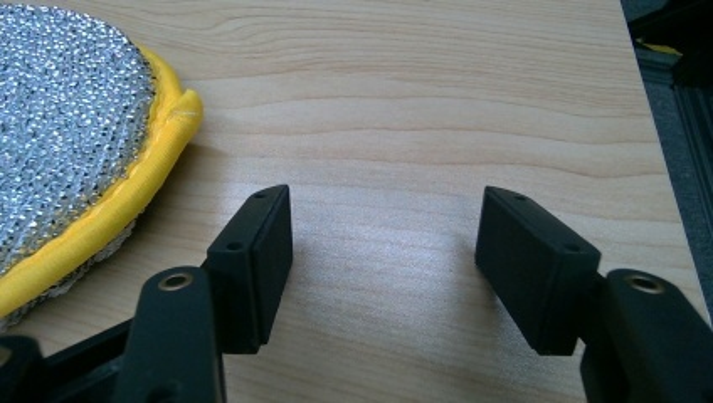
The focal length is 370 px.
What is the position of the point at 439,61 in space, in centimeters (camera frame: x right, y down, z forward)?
(3.5, -5.9, 15.3)

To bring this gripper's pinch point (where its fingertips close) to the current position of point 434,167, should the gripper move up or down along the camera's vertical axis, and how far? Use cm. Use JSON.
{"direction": "up", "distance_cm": 1.8}

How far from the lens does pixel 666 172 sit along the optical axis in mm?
129

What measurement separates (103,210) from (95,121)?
2.7cm

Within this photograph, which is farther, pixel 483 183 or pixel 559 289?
pixel 483 183

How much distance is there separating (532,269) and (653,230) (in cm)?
7.6

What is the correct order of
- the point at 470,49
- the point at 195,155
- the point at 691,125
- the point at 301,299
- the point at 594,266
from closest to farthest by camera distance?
1. the point at 594,266
2. the point at 301,299
3. the point at 195,155
4. the point at 470,49
5. the point at 691,125

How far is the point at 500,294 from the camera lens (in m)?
0.085

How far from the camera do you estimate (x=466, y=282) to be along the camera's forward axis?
109mm

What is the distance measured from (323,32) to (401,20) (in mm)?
36

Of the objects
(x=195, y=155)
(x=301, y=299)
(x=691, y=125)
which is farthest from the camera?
(x=691, y=125)

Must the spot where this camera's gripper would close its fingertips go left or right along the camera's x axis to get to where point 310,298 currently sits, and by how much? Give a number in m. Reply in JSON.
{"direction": "left", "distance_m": 0.022}

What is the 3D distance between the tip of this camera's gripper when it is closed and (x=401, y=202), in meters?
0.013

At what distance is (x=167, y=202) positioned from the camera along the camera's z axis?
0.120 m

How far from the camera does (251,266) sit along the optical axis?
0.220 ft

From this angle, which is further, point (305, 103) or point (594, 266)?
point (305, 103)

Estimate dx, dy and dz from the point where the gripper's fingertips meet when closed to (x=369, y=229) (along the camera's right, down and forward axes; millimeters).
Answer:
(-5, 2, 4)

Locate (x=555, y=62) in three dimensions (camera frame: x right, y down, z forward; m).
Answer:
(0.085, -0.059, 0.154)

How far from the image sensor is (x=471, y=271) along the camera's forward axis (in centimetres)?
11.1

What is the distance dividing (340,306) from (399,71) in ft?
0.320

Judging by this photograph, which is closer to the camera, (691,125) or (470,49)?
(470,49)

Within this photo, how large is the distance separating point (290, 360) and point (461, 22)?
0.512 ft

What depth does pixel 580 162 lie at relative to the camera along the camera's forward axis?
0.130 meters

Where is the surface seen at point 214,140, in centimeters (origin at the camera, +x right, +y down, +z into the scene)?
(-5.1, -2.2, 13.2)

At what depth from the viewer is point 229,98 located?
0.464 feet

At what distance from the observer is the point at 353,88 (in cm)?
14.5
